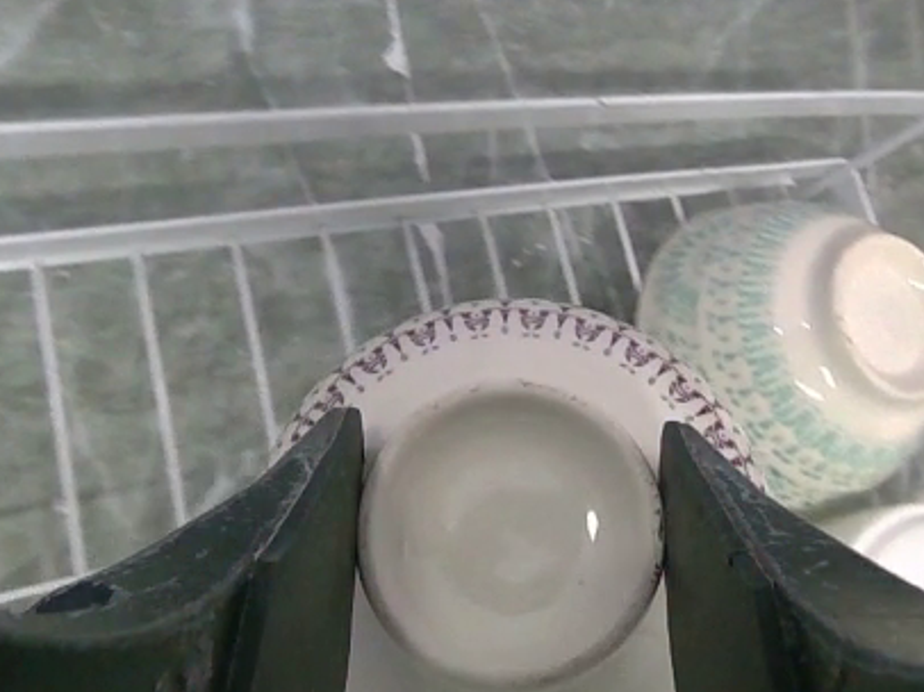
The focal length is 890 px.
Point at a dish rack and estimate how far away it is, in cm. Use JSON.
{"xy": [595, 228], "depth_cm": 36.6}
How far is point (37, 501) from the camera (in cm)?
25.9
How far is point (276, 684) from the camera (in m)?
0.083
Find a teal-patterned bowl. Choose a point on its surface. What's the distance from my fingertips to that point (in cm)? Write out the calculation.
Where the fingertips would meet: at (538, 439), depth ≈ 14.9 cm
Teal-patterned bowl: at (818, 322), depth ≈ 26.4 cm
Ahead = object depth - fingertip depth = 26.4 - 14.9 = 11.5 cm
Right of the fingertips ≈ 8.4 cm
Down from the fingertips ≈ -2.0 cm
Total distance = √(ahead² + right² + down²) = √(11.5² + 8.4² + (-2.0)²) = 14.4 cm
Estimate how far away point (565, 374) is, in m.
0.161
